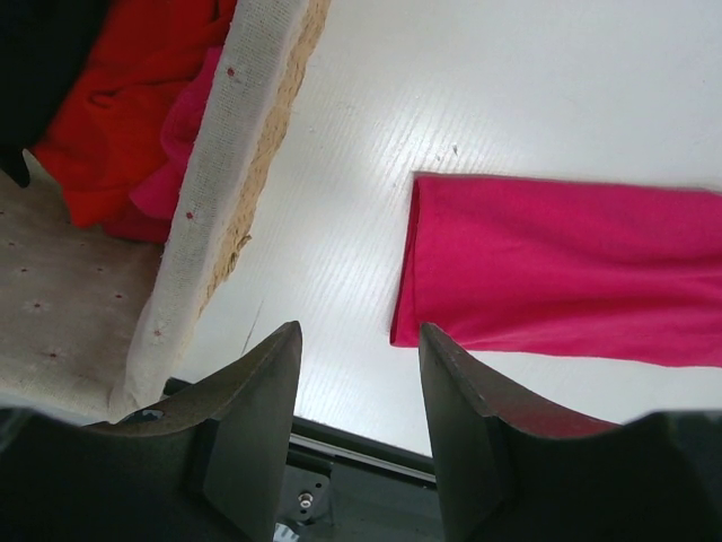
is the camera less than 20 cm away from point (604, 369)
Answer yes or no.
No.
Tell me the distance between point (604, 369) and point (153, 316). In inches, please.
15.3 in
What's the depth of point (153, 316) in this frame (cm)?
About 15.7 cm.
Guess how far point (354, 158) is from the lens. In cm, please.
It's about 31.3 cm away.
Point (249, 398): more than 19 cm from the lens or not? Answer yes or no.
No.
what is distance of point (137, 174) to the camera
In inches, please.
Roughly 7.7 in.
